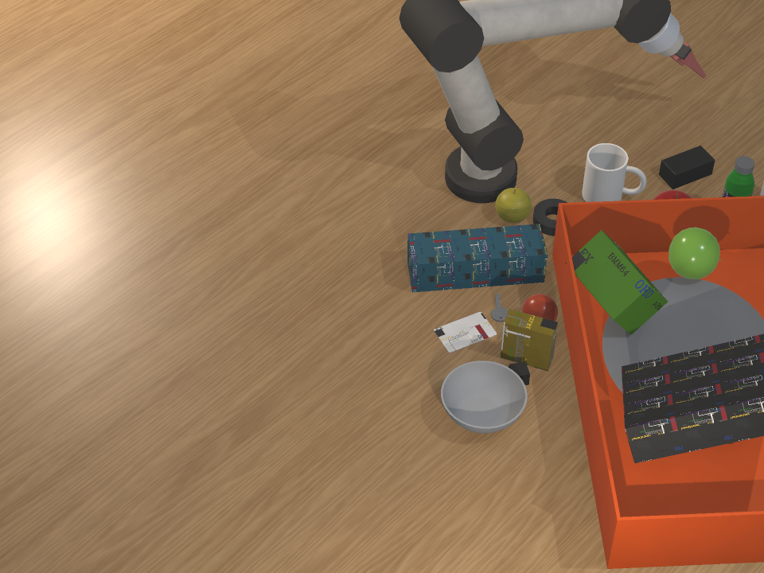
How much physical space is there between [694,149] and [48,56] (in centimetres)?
120.1

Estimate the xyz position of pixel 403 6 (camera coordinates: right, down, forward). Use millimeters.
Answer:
(34, -430, 2345)

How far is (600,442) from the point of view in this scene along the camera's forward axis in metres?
2.128

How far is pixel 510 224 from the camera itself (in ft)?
8.405

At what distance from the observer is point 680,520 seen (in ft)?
6.658

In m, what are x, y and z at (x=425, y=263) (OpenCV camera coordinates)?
(0.069, -0.036, 2.410)

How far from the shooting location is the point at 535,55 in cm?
286.3

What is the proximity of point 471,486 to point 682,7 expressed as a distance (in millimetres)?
1213

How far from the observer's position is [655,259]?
2.505 meters

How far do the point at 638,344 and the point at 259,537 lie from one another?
2.150 feet

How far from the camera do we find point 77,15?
294.3 cm

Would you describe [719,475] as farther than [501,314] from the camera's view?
No

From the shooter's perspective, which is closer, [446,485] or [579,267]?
[446,485]

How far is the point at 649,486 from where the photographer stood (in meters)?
2.200

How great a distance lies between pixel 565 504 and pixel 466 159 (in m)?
0.663

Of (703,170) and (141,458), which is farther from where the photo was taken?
(703,170)

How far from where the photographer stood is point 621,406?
90.51 inches
